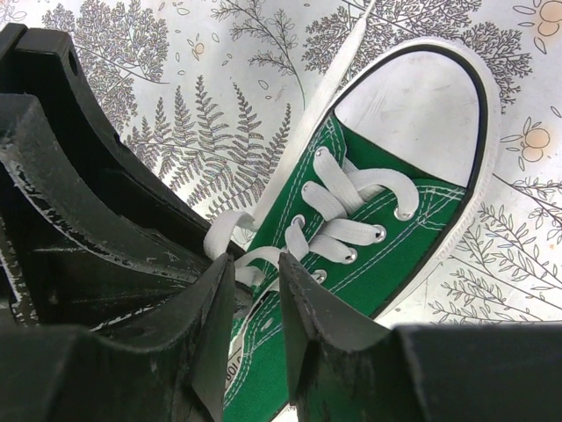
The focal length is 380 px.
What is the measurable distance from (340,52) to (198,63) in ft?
0.34

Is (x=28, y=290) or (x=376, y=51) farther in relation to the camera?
(x=376, y=51)

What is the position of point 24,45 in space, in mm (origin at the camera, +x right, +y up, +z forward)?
(-74, 47, 104)

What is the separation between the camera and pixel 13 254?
0.09 m

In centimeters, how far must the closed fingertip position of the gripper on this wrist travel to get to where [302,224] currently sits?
4.8

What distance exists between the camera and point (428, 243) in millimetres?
187

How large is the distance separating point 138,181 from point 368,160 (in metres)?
0.10

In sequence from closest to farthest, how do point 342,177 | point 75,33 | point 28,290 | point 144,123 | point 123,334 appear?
point 123,334, point 28,290, point 342,177, point 144,123, point 75,33

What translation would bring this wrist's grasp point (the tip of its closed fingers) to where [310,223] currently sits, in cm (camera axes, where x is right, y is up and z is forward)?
(2.4, 1.4, 3.7)

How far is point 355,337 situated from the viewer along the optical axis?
0.07m

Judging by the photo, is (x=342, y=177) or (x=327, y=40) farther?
(x=327, y=40)

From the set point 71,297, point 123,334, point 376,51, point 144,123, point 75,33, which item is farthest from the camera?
point 75,33

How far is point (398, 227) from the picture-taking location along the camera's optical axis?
0.602 feet

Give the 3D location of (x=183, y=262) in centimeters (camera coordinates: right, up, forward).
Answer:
(-3.6, -1.9, 13.7)

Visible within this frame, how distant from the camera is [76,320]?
128mm

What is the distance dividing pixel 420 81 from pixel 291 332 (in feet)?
0.42

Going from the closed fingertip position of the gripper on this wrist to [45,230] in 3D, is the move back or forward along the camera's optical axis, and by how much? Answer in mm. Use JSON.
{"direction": "back", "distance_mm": 46}

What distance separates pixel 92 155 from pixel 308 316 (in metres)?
0.09

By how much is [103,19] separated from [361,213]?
0.27 metres

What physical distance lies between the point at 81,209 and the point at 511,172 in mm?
198

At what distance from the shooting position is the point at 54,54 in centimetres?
10.5

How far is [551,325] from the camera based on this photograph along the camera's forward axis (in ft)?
0.12

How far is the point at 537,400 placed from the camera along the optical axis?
0.03 metres

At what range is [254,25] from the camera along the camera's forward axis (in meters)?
0.25

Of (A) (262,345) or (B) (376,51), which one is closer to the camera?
(A) (262,345)

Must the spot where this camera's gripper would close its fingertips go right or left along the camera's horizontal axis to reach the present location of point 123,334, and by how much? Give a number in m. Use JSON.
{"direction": "left", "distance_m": 0.020}

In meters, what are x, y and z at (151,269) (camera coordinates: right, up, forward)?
(-0.043, -0.019, 0.124)
